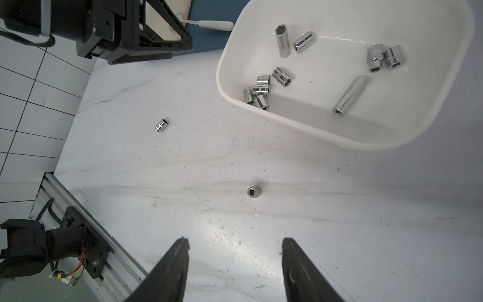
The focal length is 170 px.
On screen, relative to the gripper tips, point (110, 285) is lower.
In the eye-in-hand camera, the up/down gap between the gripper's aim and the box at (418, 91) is 0.057 m up.
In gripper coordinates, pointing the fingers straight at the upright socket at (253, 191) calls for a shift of 0.025 m to the right and 0.071 m down.
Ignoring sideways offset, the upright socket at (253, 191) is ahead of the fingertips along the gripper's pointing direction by 0.133 m.
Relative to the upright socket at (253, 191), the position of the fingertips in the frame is lower.
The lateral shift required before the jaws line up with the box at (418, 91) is 0.218 m to the right.
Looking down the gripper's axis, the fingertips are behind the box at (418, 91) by 0.150 m.
